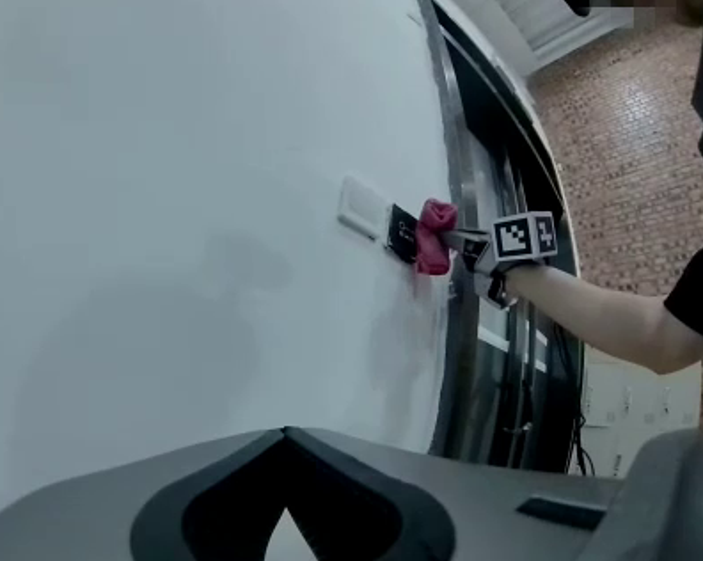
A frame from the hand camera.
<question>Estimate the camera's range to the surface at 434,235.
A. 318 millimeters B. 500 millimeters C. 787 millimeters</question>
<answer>B</answer>
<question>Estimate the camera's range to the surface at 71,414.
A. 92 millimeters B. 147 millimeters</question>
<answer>B</answer>
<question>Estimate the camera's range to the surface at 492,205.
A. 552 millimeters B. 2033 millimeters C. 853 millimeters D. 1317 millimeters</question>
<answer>D</answer>
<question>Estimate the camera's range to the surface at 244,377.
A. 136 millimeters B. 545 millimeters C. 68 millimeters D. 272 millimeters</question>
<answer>D</answer>
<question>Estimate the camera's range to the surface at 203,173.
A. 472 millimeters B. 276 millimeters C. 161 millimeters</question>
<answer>B</answer>
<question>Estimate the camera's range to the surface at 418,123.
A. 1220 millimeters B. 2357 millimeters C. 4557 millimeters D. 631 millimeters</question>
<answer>D</answer>
